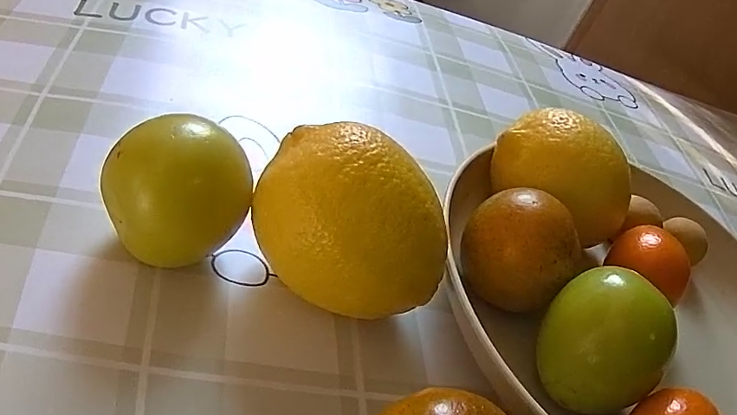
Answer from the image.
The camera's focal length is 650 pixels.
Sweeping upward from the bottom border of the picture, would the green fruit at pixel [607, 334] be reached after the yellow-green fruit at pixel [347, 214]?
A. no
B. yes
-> A
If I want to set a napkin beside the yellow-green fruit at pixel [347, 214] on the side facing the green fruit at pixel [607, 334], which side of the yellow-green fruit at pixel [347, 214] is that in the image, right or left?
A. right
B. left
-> A
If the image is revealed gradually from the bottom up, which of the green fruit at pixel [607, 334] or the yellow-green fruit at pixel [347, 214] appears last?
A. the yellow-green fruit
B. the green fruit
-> A
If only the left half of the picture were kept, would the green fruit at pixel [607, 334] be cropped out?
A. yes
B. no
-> A
